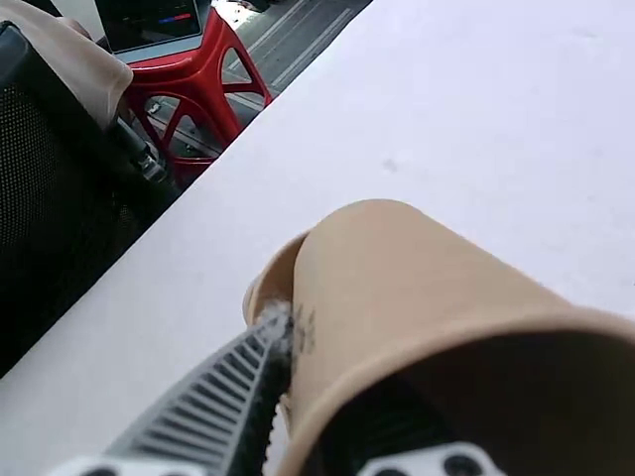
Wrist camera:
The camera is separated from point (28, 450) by 12 inches.
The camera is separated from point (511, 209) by 12 inches.
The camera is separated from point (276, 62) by 57 inches.
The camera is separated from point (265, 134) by 15 inches.
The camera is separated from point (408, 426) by 4 inches.
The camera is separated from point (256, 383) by 4 inches.
